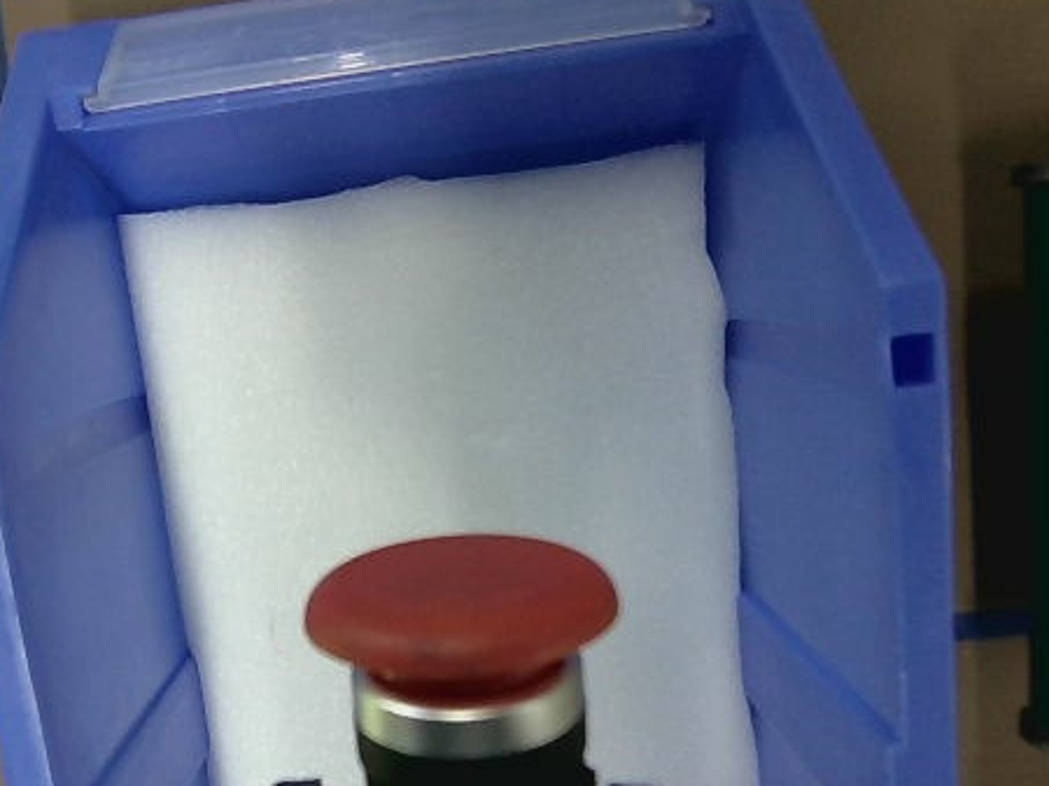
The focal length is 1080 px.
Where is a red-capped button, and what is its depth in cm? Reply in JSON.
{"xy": [460, 605], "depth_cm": 14.1}
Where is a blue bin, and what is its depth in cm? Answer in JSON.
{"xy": [29, 476], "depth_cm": 24.0}
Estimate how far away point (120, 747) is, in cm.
27.5
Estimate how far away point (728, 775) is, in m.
0.335
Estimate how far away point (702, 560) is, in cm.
32.4
